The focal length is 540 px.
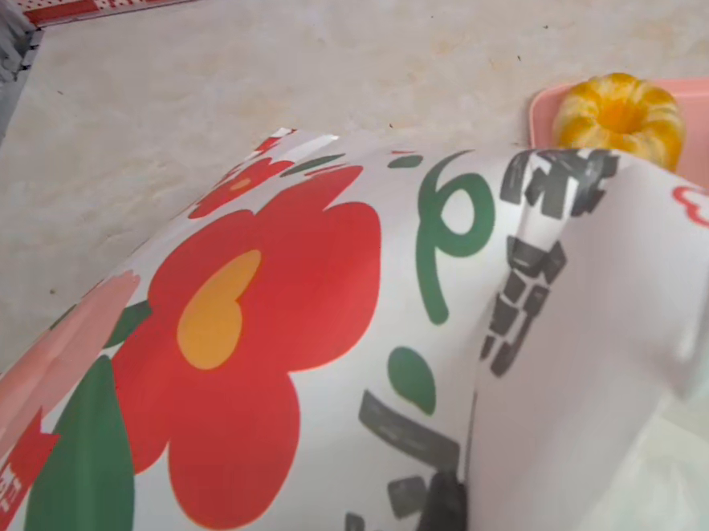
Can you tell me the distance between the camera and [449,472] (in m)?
0.102

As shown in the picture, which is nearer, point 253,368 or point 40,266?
point 253,368

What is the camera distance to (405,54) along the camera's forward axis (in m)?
0.464

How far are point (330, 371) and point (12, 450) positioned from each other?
0.302ft

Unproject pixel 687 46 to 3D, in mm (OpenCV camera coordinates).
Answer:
(285, -176, 401)

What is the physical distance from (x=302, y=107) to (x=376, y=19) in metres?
0.120

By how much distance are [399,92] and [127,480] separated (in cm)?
36.6

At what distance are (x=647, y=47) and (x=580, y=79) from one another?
0.073m

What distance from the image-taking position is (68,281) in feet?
1.351

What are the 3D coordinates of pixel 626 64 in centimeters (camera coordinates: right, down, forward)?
(22.9, -15.8, 40.6)

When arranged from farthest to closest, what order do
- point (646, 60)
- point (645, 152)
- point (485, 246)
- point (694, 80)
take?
point (646, 60), point (694, 80), point (645, 152), point (485, 246)

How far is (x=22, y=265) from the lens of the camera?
42.8 cm

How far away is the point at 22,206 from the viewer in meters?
0.458

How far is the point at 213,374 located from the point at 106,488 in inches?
1.20

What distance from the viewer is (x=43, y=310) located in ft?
1.325

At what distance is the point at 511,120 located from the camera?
40.2cm

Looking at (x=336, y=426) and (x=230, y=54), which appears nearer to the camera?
(x=336, y=426)

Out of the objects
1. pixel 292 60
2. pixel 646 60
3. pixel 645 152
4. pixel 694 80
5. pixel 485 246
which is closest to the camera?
pixel 485 246

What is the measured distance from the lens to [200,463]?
0.126 metres

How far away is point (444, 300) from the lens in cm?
11.3

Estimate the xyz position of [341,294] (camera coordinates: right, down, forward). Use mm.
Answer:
(-2, 5, 123)

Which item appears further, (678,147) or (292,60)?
(292,60)

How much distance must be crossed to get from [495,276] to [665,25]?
0.444 m
